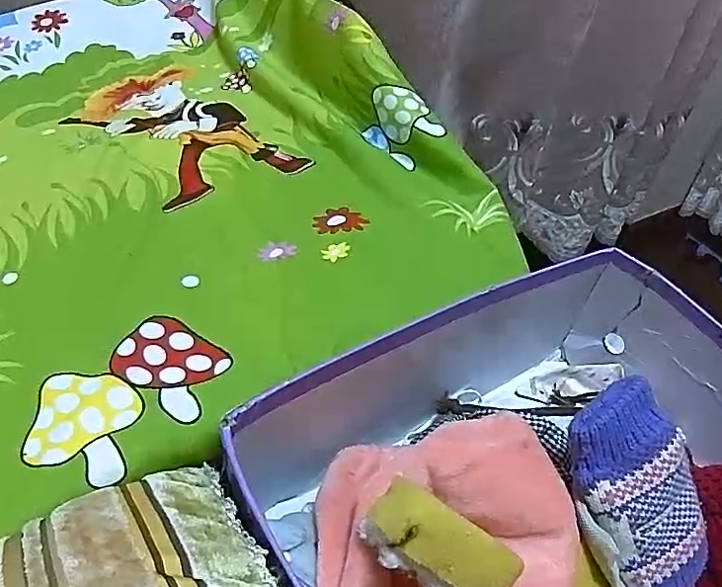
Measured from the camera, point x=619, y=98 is 993 mm away.
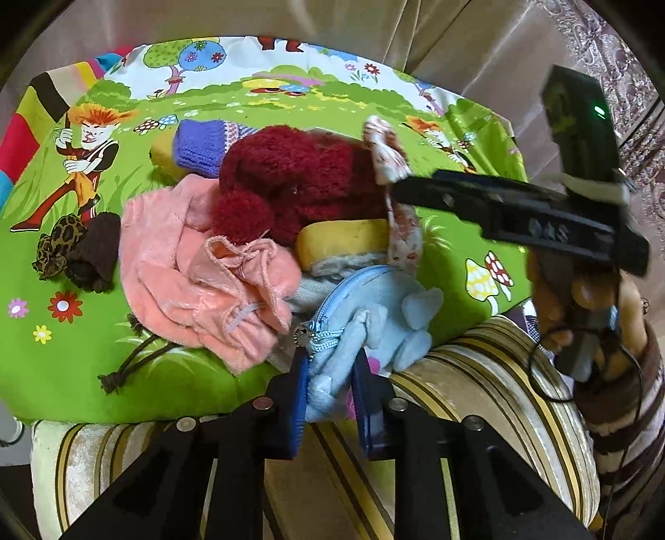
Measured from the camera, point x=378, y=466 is 100 mm away.
